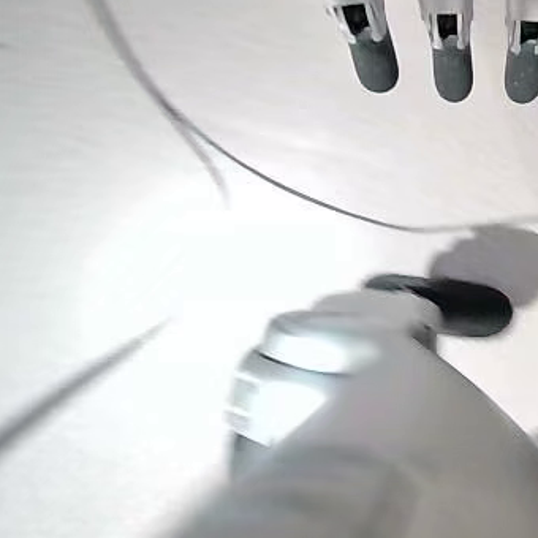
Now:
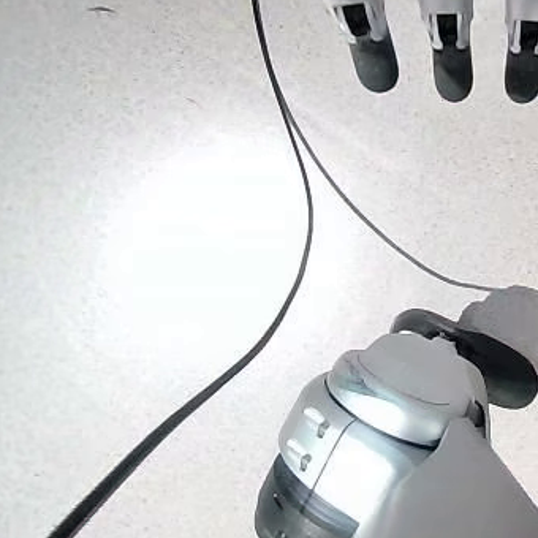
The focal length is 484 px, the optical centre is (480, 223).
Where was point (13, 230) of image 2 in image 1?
out of view
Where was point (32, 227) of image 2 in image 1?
out of view
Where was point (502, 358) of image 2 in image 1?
[471, 295]
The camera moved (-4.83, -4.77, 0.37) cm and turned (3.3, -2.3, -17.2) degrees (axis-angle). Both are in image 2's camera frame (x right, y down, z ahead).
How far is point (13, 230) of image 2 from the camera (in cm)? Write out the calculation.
Match in image 1: out of view, so can't triangulate
Depth ≈ 59.0 cm
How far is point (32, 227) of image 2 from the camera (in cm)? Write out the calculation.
Match in image 1: out of view, so can't triangulate
Depth ≈ 59.2 cm
